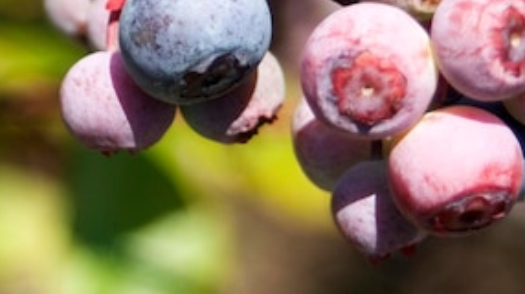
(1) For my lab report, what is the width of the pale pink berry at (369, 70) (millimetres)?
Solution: Maybe 12 millimetres.
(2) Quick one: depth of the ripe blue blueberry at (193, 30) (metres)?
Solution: Around 0.156 metres.
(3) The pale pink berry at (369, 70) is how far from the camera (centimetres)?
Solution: I'd estimate 15.8 centimetres.
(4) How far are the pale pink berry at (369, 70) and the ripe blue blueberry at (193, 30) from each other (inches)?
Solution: It comes to 0.6 inches.
